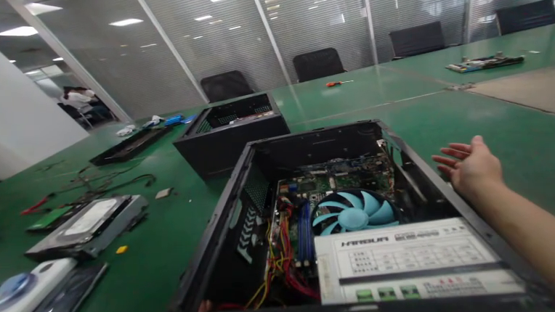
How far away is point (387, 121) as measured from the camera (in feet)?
2.244

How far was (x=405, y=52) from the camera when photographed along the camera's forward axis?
5.901 ft

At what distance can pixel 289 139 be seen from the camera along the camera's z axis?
46.4 cm

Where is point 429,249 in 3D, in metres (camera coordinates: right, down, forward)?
(0.121, 0.096, 0.191)

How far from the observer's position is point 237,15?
6.691 metres

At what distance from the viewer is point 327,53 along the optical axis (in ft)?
7.129

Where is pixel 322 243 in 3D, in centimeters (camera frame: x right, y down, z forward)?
(4.2, 10.4, 22.7)

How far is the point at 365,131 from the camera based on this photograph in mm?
437

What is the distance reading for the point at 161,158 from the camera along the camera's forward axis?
0.933m

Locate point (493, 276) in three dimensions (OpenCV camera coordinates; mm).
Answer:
(146, 107, 163)

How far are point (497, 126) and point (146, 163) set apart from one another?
112.4 centimetres

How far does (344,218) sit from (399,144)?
6.40 inches

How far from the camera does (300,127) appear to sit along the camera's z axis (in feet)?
2.806

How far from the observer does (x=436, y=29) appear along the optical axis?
5.689ft
